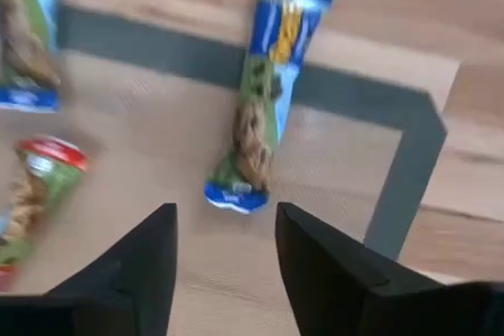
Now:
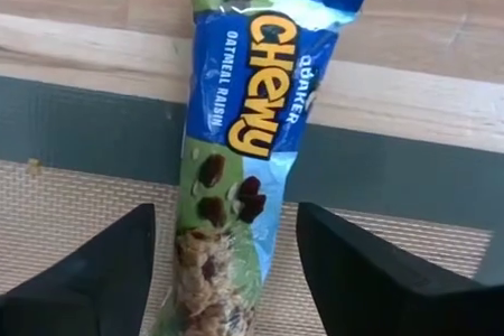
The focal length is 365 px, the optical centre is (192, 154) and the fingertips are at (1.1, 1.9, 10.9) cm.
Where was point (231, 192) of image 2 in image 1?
[267, 82]
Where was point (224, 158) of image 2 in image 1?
[266, 64]
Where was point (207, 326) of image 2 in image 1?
[249, 158]
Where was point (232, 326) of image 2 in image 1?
[261, 162]
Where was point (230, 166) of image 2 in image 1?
[268, 68]
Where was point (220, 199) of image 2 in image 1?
[262, 84]
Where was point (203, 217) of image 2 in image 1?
[253, 92]
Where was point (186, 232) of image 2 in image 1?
[245, 101]
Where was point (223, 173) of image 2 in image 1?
[265, 71]
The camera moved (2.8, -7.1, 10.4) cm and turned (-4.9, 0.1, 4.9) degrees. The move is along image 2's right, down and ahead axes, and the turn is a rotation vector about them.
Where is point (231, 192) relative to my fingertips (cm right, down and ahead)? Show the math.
In image 1: (267, 82)
Lens distortion: small
With the camera's turn undone = (267, 82) rotated by (4.9, -0.1, -4.9) degrees = (260, 43)
Disparity in y = 43 - 192 = -149 px
Pixels from centre = 43 - 154 = -111 px
Depth = (focal length · move down - pixels from centre · move ahead) / disparity = (365 · (-7.1) - (-111) · 10.4) / (-149) = (-2591.5 - (-1154.4)) / (-149) = -1437.1 / (-149) = 9.6 cm
Right of the camera = (x - centre x) · depth / focal length = (231 - 192) · 9.6 / 365 = 1.0 cm
Down from the camera = (y - centre y) · depth / focal length = (192 - 154) · 9.6 / 365 = 1.0 cm
Offset = (right, down, depth) - fingertips = (1.0, 1.0, 9.6) - (1.1, 1.9, 10.9) = (-0.1, -0.9, -1.3) cm
Between the fingers? maybe
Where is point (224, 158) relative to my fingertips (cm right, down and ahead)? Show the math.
In image 1: (266, 64)
Lens distortion: small
With the camera's turn undone = (266, 64) rotated by (4.9, -0.1, -4.9) degrees = (258, 24)
Disparity in y = 24 - 158 = -134 px
Pixels from centre = 24 - 154 = -130 px
Depth = (focal length · move down - pixels from centre · move ahead) / disparity = (365 · (-7.1) - (-130) · 10.4) / (-134) = (-2591.5 - (-1352)) / (-134) = -1239.5 / (-134) = 9.2 cm
Right of the camera = (x - centre x) · depth / focal length = (224 - 192) · 9.2 / 365 = 0.8 cm
Down from the camera = (y - centre y) · depth / focal length = (158 - 154) · 9.2 / 365 = 0.1 cm
Offset = (right, down, depth) - fingertips = (0.8, 0.1, 9.2) - (1.1, 1.9, 10.9) = (-0.3, -1.8, -1.7) cm
Between the fingers? no
